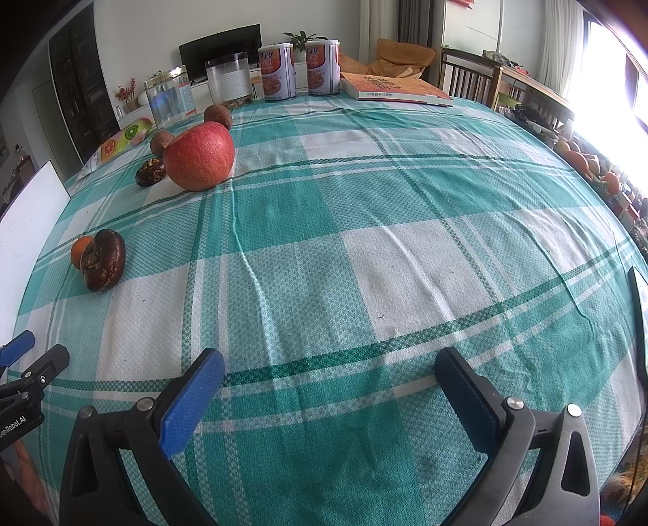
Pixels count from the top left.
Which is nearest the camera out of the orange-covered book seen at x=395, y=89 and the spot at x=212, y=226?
The spot at x=212, y=226
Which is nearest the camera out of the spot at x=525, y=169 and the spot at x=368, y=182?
The spot at x=368, y=182
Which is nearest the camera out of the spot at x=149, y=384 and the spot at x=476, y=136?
The spot at x=149, y=384
